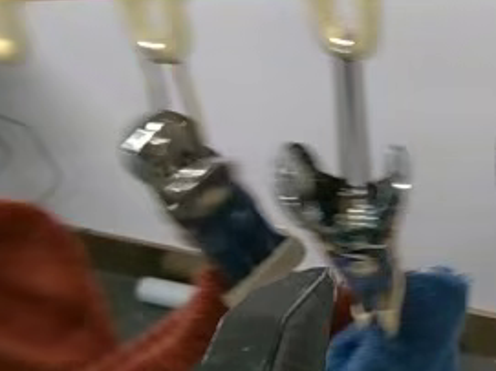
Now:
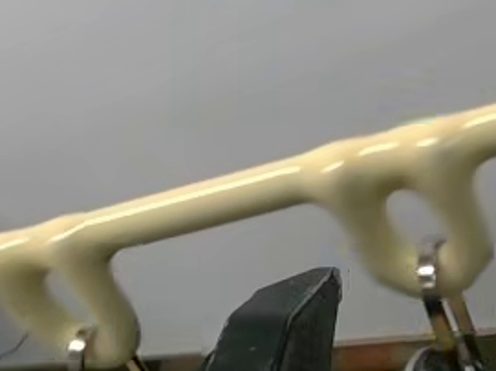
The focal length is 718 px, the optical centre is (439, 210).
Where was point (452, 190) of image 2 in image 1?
moved
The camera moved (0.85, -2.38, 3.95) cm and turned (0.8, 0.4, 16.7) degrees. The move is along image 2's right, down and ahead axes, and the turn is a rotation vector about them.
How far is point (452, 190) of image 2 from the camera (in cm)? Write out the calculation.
In image 1: it moved, so can't triangulate
Depth ≈ 10.3 cm
